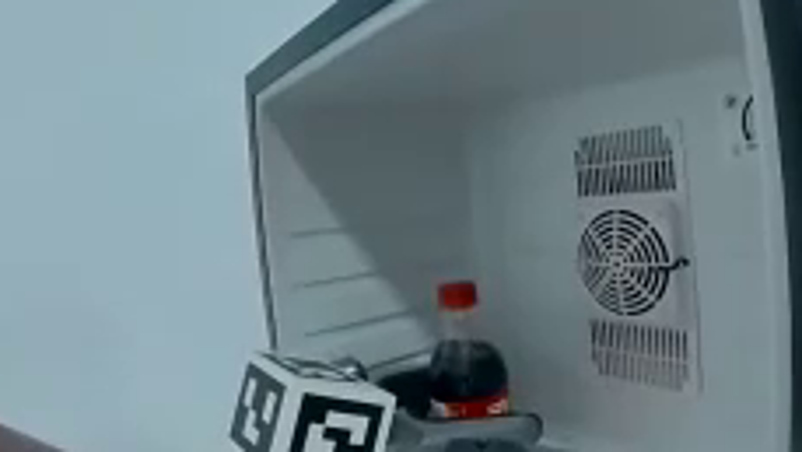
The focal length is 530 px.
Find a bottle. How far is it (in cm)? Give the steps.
Location: (467, 380)
Endpoints: (460, 281), (471, 417)
Apparent size = √((471 - 460)² + (417 - 281)²) = 136 px
Real size ≈ 9.9 cm
Depth = focal length × real size / apparent size = 530 × 9.9 / 136 = 38.6 cm
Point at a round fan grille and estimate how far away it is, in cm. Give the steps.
Location: (625, 257)
Endpoints: (587, 225), (661, 299)
Apparent size = √((661 - 587)² + (299 - 225)²) = 105 px
Real size ≈ 8.2 cm
Depth = focal length × real size / apparent size = 530 × 8.2 / 105 = 41.4 cm
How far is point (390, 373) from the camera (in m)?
0.46
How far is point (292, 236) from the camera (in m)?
0.41
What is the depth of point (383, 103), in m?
0.44
